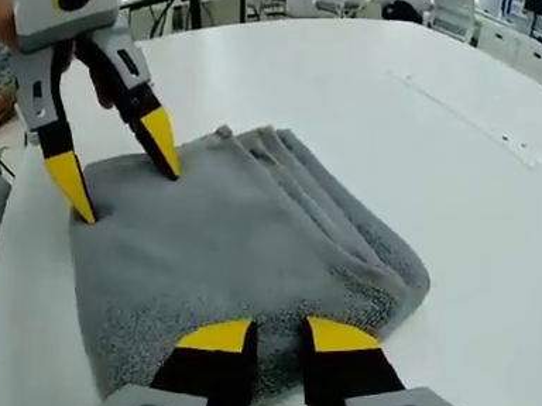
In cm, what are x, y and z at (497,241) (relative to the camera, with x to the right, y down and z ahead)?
(19.0, 3.5, 19.8)

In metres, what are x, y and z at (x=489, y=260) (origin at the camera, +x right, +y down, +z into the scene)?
(0.170, 0.047, 0.186)

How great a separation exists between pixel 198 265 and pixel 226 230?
0.028m

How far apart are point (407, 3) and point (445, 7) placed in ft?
1.590

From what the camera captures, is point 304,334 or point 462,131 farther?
point 462,131

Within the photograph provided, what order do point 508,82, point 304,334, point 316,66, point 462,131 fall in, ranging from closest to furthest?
point 304,334
point 462,131
point 316,66
point 508,82

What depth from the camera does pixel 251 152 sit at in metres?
0.223

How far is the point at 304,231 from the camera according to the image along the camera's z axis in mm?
167

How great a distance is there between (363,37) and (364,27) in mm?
145

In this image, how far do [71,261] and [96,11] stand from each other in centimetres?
18.2

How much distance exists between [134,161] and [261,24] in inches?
26.07

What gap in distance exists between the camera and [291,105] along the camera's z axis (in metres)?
0.352

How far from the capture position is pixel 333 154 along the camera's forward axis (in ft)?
0.913

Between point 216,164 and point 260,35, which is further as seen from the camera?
point 260,35

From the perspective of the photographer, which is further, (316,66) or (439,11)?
(439,11)

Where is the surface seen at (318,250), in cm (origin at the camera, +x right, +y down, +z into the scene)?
(2.5, 2.5, 15.7)

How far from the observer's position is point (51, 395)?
0.116 meters

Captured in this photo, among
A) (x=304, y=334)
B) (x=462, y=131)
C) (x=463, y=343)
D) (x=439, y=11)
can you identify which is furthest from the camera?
(x=439, y=11)

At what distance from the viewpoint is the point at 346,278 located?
5.58 inches

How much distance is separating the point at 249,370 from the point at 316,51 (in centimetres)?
56.6

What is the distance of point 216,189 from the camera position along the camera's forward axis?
0.643 ft

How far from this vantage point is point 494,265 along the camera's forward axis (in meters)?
0.182

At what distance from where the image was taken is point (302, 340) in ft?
0.382
